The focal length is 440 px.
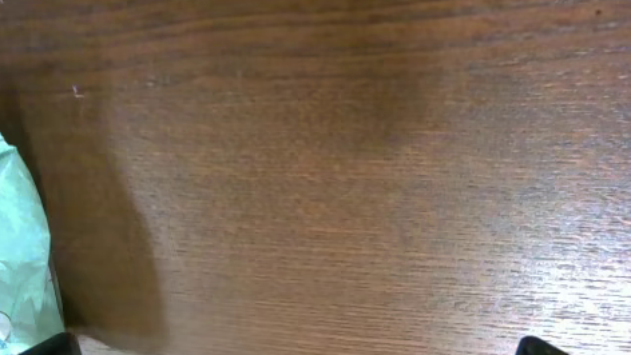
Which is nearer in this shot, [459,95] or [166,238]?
[459,95]

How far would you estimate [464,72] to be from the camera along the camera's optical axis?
0.411 ft

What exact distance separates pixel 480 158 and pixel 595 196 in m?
0.035

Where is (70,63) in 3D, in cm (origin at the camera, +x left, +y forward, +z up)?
(8.4, 14.6, 3.9)

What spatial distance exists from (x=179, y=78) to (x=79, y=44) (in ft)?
0.121

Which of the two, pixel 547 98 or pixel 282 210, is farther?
pixel 282 210

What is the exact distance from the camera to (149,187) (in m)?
0.159

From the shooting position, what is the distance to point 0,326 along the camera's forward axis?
0.157 metres

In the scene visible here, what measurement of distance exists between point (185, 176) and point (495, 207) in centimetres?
10.5

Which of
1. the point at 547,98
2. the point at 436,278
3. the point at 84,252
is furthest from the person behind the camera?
the point at 84,252

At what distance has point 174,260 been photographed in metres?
0.169

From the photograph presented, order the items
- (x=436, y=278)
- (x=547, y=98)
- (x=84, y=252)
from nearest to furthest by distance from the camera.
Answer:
(x=547, y=98), (x=436, y=278), (x=84, y=252)

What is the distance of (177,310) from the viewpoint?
0.585ft

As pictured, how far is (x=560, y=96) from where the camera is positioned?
0.123 m

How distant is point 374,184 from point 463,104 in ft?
0.117

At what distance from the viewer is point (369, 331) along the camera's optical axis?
0.164 meters

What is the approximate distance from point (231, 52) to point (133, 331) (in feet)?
0.437

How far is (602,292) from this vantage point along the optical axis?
14.1 centimetres

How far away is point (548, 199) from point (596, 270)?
0.096 ft

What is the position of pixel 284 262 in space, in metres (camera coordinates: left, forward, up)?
(0.012, 0.160, -0.032)

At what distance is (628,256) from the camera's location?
0.443 ft

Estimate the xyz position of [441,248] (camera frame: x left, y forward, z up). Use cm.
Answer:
(-4.2, 14.6, -2.4)

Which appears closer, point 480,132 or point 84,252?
point 480,132
